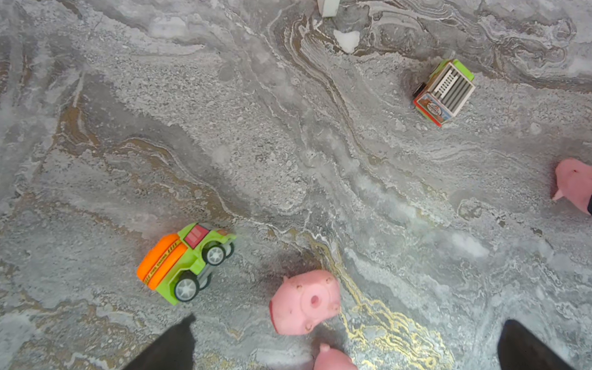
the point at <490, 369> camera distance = 231 mm
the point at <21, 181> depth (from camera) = 225 mm
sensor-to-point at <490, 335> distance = 232 mm
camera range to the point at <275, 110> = 235 mm
